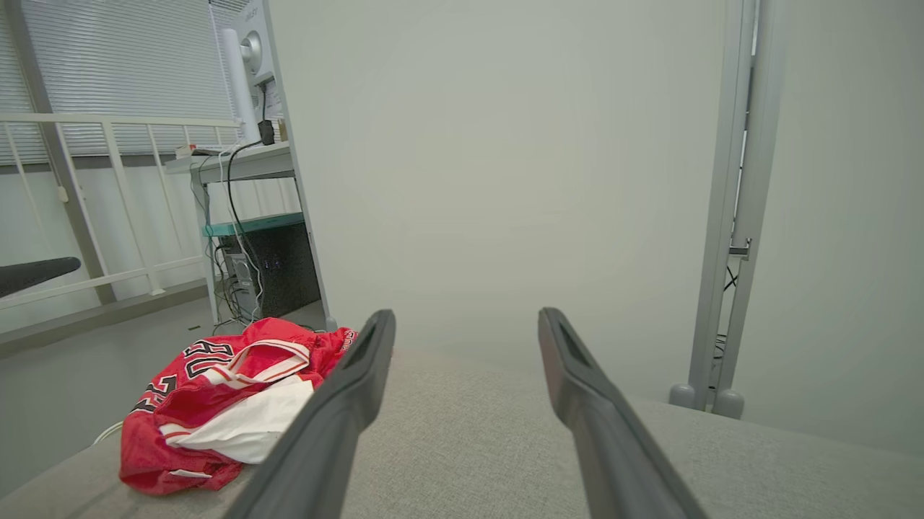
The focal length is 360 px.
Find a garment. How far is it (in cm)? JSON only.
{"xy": [210, 404], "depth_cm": 31.3}
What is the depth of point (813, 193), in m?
0.458
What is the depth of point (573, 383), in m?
0.078
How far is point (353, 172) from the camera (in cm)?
87.5
